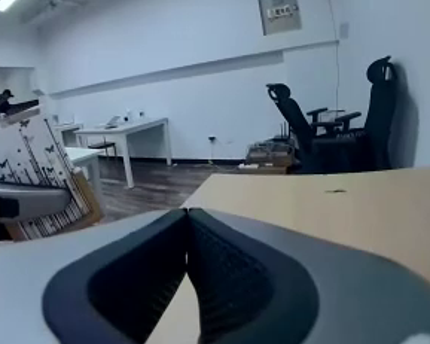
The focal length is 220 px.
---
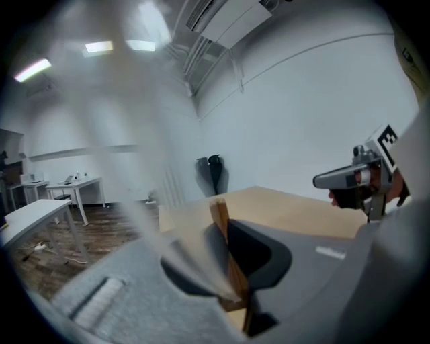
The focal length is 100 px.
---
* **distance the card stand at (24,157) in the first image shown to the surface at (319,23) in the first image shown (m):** 2.63
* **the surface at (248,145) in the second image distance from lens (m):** 1.18
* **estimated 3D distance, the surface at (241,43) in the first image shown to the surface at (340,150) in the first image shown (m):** 1.77
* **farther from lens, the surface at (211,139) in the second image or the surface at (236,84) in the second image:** surface at (211,139) in the second image
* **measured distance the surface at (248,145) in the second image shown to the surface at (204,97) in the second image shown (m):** 1.78
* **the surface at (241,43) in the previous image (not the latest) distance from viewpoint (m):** 2.27
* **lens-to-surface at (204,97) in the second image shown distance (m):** 2.06
